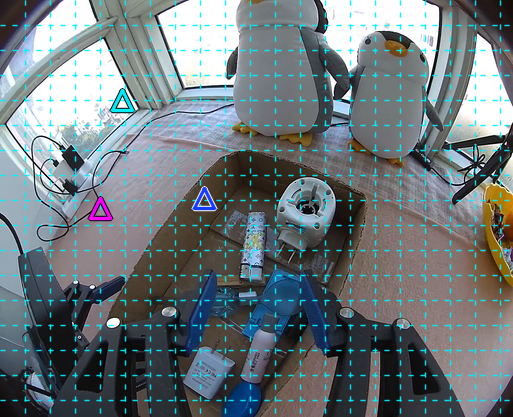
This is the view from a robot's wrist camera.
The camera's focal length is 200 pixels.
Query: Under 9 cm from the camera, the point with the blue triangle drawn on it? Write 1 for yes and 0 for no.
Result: 0
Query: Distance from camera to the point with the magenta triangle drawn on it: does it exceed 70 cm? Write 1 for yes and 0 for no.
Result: 0
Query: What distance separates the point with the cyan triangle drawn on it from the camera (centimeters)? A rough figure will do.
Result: 41
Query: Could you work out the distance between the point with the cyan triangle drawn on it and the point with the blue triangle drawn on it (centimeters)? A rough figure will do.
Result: 52
